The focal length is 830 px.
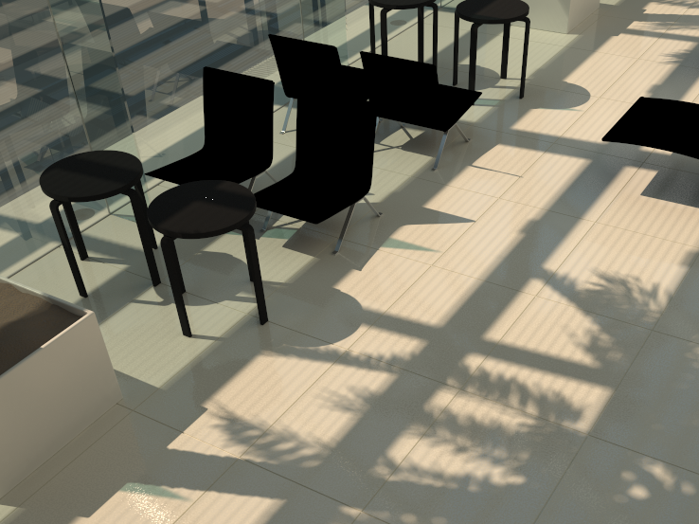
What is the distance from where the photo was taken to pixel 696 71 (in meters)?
8.96

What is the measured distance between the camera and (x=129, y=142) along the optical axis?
6488mm

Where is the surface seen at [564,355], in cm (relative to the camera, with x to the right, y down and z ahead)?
(137, 58, 520)

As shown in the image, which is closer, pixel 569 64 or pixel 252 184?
pixel 252 184

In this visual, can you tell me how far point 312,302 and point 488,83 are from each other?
409 centimetres

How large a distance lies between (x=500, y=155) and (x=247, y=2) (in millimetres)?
2591

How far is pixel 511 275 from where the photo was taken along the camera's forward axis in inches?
236

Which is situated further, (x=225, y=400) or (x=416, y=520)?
(x=225, y=400)

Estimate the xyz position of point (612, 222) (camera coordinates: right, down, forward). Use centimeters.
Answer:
(203, -30, 655)

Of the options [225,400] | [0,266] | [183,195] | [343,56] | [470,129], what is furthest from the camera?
[343,56]

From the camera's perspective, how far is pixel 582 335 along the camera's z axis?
536cm

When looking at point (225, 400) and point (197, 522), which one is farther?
point (225, 400)

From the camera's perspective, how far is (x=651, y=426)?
4.61 m

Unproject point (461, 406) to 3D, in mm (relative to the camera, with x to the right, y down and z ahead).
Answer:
(667, 845, 4843)

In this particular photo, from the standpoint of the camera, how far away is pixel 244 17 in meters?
7.99

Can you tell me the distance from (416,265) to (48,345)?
8.90 ft

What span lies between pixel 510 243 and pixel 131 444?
320 centimetres

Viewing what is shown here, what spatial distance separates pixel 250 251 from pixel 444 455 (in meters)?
1.82

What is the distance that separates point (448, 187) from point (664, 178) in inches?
70.5

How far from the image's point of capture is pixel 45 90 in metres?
6.34

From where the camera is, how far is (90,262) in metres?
6.45

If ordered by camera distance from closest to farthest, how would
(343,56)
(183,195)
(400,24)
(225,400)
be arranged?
(225,400) → (183,195) → (343,56) → (400,24)

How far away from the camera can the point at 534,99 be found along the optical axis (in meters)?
8.59
